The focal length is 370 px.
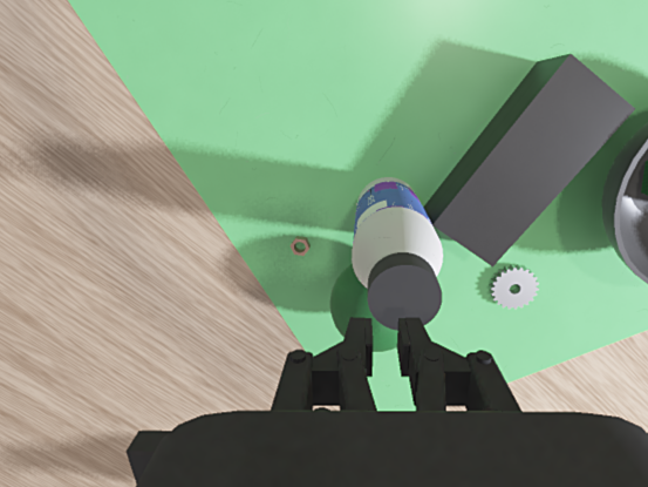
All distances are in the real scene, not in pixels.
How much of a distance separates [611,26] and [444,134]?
119 millimetres

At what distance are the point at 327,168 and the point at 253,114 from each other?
63 mm

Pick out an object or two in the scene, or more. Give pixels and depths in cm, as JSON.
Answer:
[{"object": "bottle", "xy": [396, 254], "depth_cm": 15.2}, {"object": "nut", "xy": [298, 250], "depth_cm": 28.9}, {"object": "block", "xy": [526, 156], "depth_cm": 20.7}, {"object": "gear", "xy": [517, 293], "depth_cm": 27.7}]

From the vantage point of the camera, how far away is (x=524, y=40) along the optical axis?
0.726 feet

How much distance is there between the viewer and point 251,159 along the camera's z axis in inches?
10.66

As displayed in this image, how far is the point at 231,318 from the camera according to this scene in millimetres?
323

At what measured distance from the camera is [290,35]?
0.238 m

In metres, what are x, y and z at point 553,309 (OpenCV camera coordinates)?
(0.188, 0.053, 0.286)

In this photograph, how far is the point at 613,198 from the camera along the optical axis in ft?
0.671

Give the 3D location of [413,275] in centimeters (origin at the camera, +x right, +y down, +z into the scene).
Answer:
(3.5, 1.2, 14.2)

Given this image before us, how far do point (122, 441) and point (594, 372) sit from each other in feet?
1.463

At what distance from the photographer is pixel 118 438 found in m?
0.388

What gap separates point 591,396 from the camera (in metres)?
0.313

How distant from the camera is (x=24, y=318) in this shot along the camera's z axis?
0.346 meters
